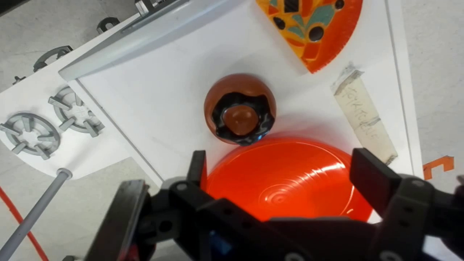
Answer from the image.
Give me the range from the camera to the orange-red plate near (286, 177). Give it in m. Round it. 0.28 m
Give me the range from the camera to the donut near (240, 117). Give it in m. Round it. 0.20 m
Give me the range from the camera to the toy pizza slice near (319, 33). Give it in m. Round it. 0.19 m
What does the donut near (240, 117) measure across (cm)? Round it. 6 cm
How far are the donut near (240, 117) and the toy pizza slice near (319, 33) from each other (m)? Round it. 0.08 m
